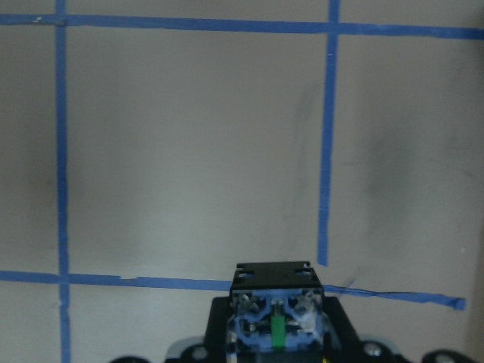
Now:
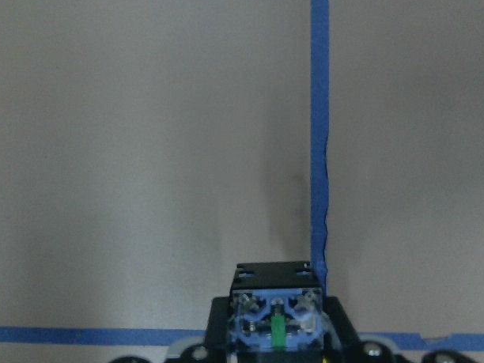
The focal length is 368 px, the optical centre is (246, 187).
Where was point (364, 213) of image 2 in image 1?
[89, 206]
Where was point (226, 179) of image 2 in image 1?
[9, 182]
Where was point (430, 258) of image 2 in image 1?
[127, 233]
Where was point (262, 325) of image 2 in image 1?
moved
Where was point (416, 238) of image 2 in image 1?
[119, 222]
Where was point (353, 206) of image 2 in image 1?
[83, 201]
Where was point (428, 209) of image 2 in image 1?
[126, 205]
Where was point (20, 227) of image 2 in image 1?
out of view
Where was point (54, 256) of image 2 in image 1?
out of view
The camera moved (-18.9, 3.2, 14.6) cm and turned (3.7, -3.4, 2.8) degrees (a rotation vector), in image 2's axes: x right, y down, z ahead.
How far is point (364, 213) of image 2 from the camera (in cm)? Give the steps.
Match in image 1: (89, 206)
Lens distortion: small
With the camera's turn undone = (89, 206) rotated by (-3.7, 3.4, -2.8) degrees = (115, 236)
Shift in x = 115 − 364 = -249 px
Pixels from centre = 115 − 246 = -131 px
Depth = (focal length × move right − pixels from centre × move ahead) ÷ shift = (368 × (-18.9) − (-131) × 14.6) ÷ (-249) = (-6955.2 − (-1912.6)) ÷ (-249) = -5042.6 ÷ (-249) = 20.3 cm
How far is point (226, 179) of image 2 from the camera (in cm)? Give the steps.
Match in image 1: (9, 182)
Lens distortion: small
With the camera's turn undone = (9, 182) rotated by (-3.7, 3.4, -2.8) degrees = (39, 216)
Shift in x = 39 − 226 = -187 px
Pixels from centre = 39 − 246 = -207 px
Depth = (focal length × move right − pixels from centre × move ahead) ÷ shift = (368 × (-18.9) − (-207) × 14.6) ÷ (-187) = (-6955.2 − (-3022.2)) ÷ (-187) = -3933 ÷ (-187) = 21.0 cm
